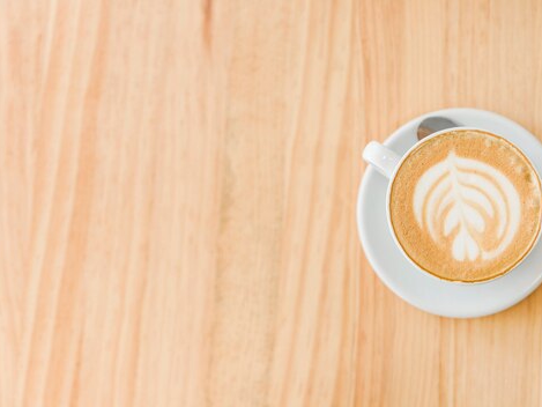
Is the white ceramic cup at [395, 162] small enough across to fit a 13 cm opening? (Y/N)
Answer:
Y
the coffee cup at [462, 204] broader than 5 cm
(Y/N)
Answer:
Y
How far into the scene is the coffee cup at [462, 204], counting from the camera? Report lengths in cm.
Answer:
66.4 cm
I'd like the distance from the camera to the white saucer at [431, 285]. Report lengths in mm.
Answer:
697 mm
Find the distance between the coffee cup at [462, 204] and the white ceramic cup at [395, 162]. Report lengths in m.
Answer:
0.054 m
